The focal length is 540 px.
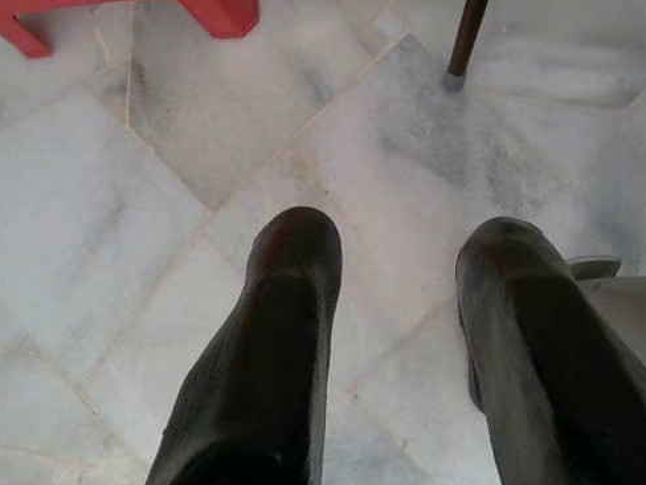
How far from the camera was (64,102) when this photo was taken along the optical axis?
72.9cm

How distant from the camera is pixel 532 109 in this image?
0.614 meters

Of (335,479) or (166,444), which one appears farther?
(335,479)

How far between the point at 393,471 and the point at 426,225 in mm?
290

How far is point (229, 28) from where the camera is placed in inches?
25.90

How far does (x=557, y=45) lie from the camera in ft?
2.002

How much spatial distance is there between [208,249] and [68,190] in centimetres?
21.1

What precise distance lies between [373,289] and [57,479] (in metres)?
0.475

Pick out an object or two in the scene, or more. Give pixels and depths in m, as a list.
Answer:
- marble floor (94, 210): 0.714 m

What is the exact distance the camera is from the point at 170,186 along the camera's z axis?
0.695m

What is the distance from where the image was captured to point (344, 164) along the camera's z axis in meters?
0.653

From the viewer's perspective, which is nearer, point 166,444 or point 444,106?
point 166,444

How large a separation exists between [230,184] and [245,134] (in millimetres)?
66

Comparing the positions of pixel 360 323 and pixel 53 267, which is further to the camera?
pixel 53 267

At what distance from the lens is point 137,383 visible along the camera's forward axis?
69.6cm

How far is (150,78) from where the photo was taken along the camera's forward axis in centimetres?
70.5

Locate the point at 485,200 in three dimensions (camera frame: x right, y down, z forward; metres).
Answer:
(0.193, -0.049, 0.621)

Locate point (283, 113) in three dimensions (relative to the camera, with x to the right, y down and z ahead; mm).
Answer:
(-48, -161, 670)
